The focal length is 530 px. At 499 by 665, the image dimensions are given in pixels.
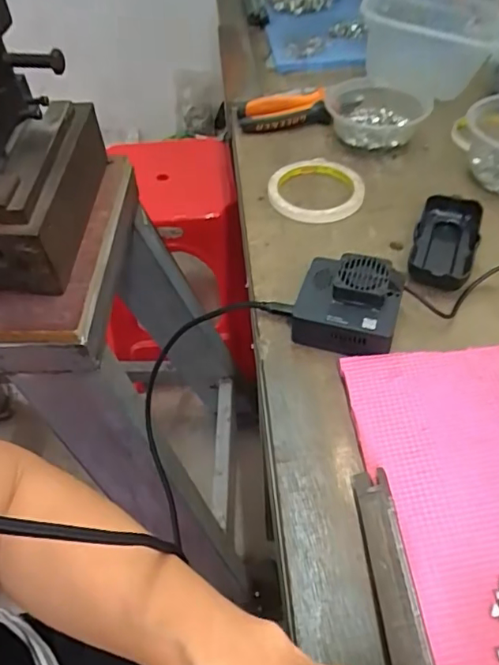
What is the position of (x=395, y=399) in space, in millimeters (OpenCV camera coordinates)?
(103, 47, 370)

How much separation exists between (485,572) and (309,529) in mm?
101

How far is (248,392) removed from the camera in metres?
1.157

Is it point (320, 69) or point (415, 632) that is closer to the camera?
point (415, 632)

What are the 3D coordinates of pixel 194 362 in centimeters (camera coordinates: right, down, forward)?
(-10.7, 5.8, 102.2)

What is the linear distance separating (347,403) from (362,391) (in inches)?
0.54

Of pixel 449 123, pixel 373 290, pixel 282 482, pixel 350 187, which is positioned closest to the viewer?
pixel 282 482

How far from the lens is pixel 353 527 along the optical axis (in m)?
0.326

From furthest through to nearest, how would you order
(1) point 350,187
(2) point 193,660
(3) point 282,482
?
(1) point 350,187, (3) point 282,482, (2) point 193,660

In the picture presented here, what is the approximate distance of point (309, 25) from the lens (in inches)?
33.38

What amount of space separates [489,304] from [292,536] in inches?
10.12

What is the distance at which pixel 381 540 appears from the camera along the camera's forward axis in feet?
1.002

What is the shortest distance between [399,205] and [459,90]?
0.775 ft

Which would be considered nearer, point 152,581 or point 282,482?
point 152,581

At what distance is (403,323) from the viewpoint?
42.5 centimetres

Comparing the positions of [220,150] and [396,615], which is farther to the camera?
[220,150]

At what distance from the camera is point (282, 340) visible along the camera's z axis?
42.7 centimetres

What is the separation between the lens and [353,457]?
358 mm

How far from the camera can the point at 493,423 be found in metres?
0.357

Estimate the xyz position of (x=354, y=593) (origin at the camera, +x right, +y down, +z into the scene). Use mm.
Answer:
(60, 150, 303)

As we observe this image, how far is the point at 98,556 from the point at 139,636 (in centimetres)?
5.0

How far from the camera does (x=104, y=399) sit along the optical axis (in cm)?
57.0

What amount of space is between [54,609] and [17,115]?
16.33 inches
